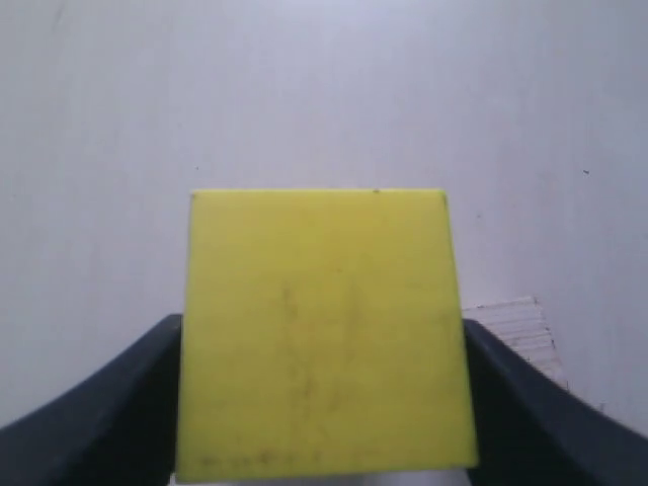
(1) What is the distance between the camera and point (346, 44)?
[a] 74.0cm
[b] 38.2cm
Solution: b
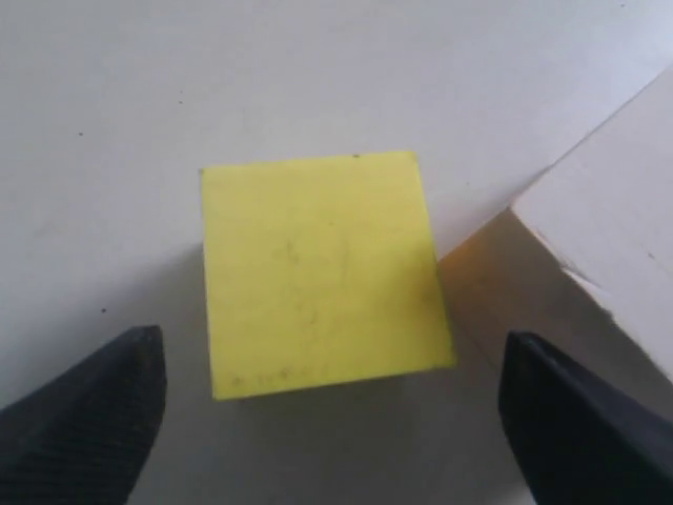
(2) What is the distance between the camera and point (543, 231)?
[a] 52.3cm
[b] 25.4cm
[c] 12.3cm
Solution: c
